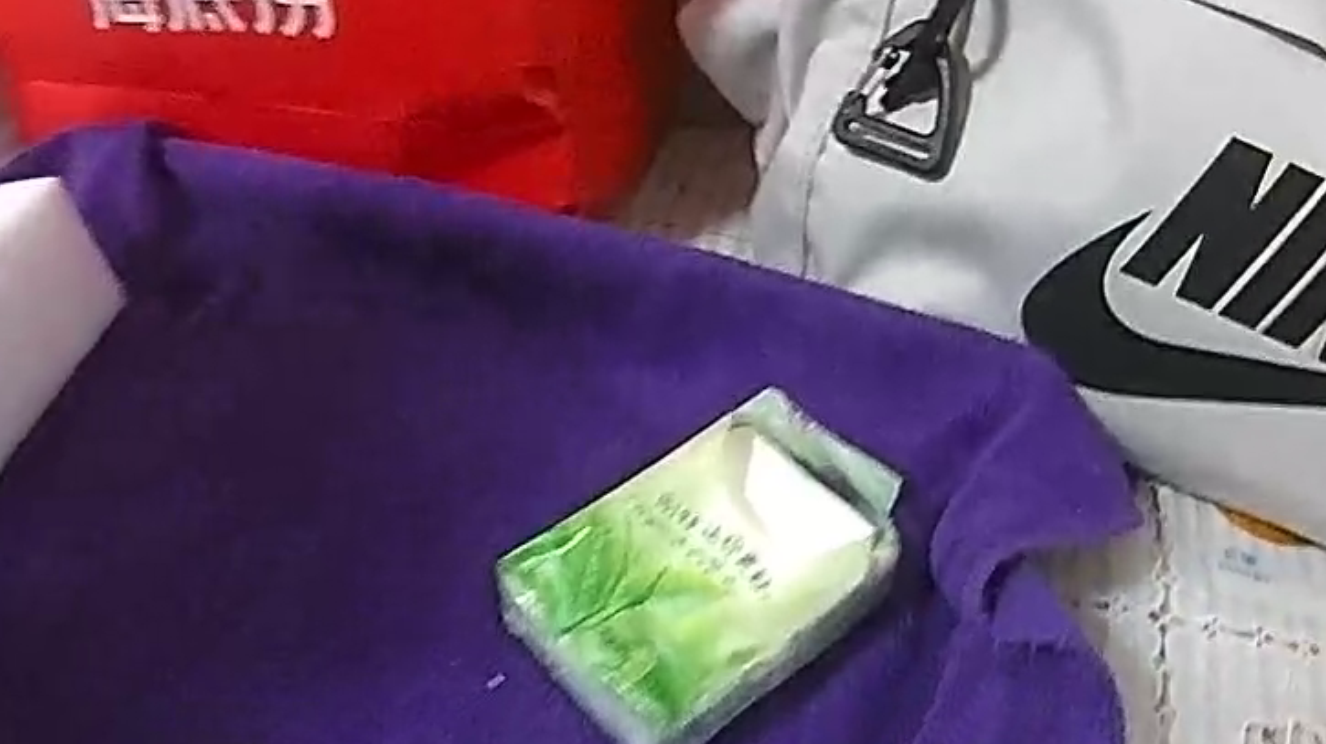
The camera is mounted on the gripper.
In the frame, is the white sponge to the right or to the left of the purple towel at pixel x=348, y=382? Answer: Left.
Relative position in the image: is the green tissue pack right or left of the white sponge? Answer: Right.
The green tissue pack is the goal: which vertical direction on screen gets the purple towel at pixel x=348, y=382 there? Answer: Down.
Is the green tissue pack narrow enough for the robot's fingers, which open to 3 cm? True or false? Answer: False.
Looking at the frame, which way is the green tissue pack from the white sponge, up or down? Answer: Down.
